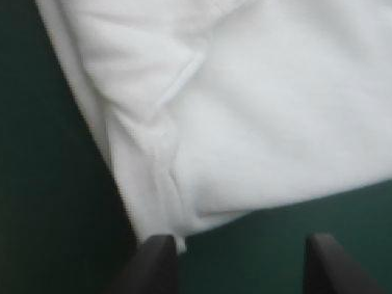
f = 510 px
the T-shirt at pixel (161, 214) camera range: 155 mm.
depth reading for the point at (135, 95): 148 mm.
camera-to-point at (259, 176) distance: 162 mm.
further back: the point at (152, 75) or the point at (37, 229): The point at (37, 229).
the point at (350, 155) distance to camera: 169 mm.
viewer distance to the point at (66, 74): 163 mm.
